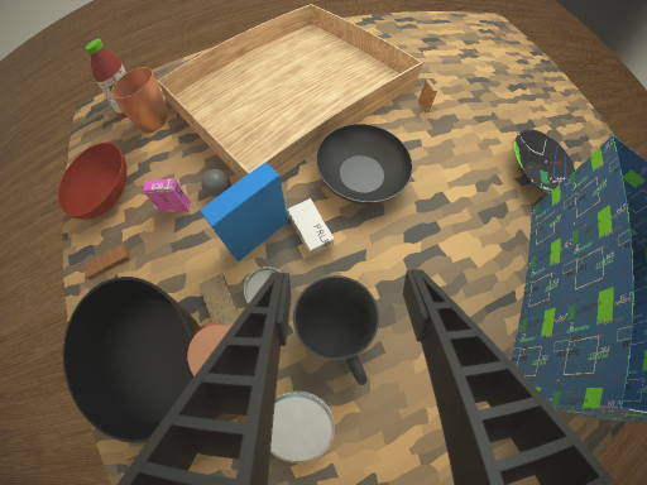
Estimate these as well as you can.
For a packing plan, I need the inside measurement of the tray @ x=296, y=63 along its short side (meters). 0.302
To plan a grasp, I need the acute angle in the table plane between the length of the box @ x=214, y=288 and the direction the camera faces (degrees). 29
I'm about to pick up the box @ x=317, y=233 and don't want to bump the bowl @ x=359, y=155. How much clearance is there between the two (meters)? 0.027
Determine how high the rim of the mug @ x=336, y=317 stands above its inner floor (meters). 0.070
